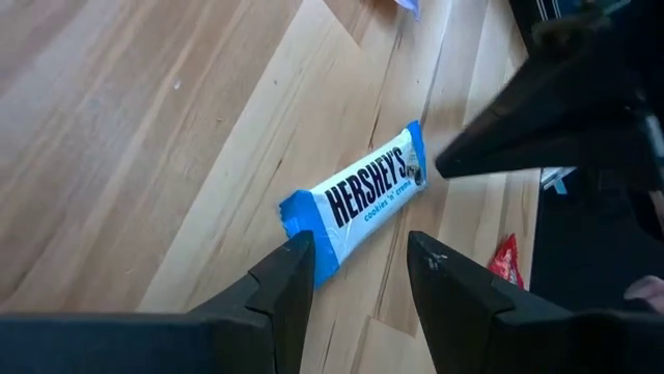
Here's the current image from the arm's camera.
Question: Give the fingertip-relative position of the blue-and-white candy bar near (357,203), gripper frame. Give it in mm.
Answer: Left 1 mm / up 5 mm / forward 27 mm.

